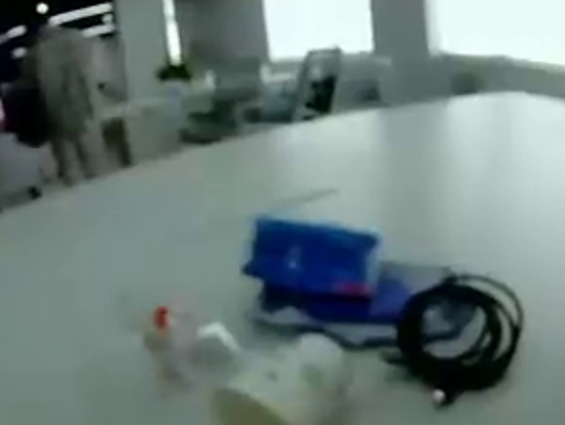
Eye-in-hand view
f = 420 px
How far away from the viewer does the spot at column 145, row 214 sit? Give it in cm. ~74.4 centimeters
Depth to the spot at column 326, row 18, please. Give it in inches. ~149.7 inches
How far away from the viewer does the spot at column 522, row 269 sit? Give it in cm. ~41.6 centimeters
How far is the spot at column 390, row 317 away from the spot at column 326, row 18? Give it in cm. ~399.4 centimeters
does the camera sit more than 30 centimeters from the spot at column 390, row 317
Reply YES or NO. YES
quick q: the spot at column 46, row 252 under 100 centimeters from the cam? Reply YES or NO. YES
